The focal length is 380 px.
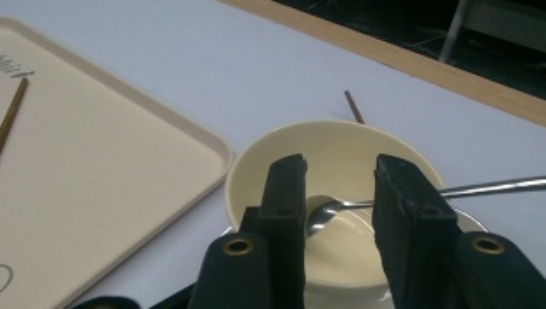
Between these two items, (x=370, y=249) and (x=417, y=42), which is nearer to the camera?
(x=370, y=249)

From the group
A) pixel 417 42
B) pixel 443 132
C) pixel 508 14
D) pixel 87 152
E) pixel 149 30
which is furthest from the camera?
pixel 417 42

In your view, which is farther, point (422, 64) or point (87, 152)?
point (422, 64)

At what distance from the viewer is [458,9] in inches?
57.79

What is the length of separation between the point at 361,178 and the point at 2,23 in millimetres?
453

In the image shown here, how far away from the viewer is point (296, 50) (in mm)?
452

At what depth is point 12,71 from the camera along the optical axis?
1.293 feet

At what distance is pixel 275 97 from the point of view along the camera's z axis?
382mm

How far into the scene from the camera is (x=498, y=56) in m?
1.782

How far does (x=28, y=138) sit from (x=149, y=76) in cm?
12.6

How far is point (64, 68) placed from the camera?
1.319 feet

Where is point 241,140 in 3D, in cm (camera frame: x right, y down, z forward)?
(-2.7, -1.2, 33.2)

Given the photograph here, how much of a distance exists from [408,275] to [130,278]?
0.205 m

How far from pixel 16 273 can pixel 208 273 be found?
230 millimetres

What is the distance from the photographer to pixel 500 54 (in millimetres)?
1774

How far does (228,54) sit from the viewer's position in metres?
0.441

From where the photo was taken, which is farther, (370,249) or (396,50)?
(396,50)

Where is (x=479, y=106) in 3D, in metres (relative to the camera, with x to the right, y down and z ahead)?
(0.220, -0.052, 0.383)

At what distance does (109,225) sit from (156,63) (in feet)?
0.711

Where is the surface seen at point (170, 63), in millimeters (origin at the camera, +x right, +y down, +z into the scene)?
(-111, -99, 422)

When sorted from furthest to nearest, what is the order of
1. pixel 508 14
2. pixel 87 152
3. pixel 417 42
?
pixel 417 42
pixel 508 14
pixel 87 152

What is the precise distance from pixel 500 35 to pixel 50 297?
1.723m

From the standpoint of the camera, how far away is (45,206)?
0.273m
